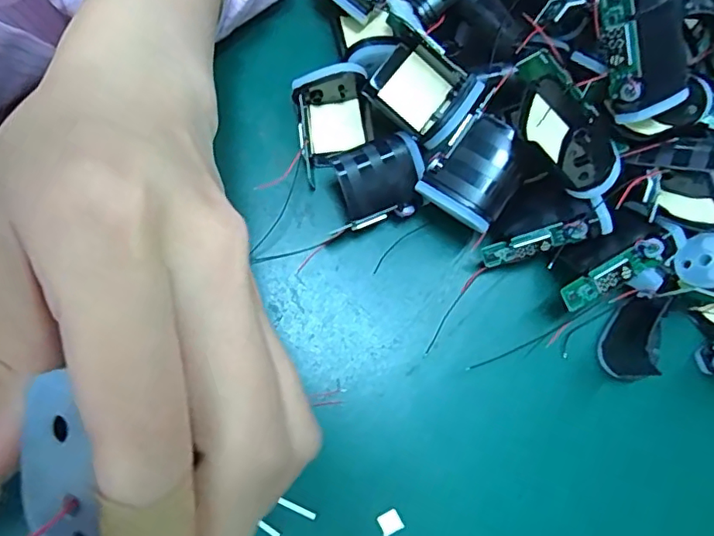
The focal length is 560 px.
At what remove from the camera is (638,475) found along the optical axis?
0.821 feet

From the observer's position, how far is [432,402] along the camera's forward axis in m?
0.250

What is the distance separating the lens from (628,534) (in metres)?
0.243

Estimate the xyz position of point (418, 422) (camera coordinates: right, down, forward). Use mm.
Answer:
(26, 68, 247)

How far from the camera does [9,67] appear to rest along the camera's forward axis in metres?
0.240

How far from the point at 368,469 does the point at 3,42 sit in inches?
9.42

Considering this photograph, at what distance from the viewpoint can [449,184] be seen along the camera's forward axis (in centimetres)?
24.0

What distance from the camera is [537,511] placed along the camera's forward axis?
24.3 centimetres

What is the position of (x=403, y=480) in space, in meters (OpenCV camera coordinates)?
(0.019, 0.091, 0.242)

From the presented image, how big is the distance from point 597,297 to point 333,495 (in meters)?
0.139

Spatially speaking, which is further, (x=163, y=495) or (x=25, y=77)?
(x=25, y=77)

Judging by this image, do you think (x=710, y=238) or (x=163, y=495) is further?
(x=710, y=238)

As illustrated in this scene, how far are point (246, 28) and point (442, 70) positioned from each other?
0.338ft

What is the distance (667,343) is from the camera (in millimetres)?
257

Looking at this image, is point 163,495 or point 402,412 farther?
point 402,412

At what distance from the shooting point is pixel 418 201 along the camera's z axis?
0.855ft

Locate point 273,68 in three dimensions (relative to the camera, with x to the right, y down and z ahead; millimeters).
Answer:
(-41, -97, 271)

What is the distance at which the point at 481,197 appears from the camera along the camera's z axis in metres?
0.236

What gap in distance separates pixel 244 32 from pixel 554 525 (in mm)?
269

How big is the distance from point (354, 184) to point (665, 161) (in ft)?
0.425

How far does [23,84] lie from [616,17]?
0.263 meters
